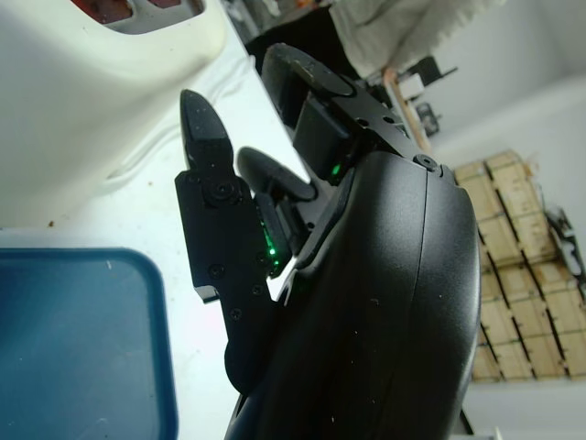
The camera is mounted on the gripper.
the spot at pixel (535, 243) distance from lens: 2.98 m
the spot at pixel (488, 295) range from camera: 3.23 m
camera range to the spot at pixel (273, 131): 0.51 m
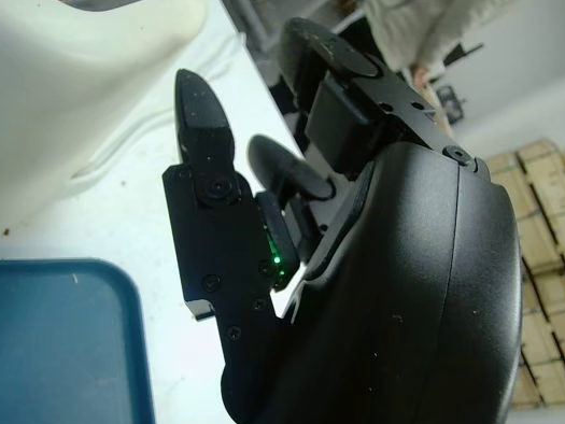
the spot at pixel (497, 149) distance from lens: 3.38 m
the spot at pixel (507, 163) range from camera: 3.32 m
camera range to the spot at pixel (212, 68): 0.45 m
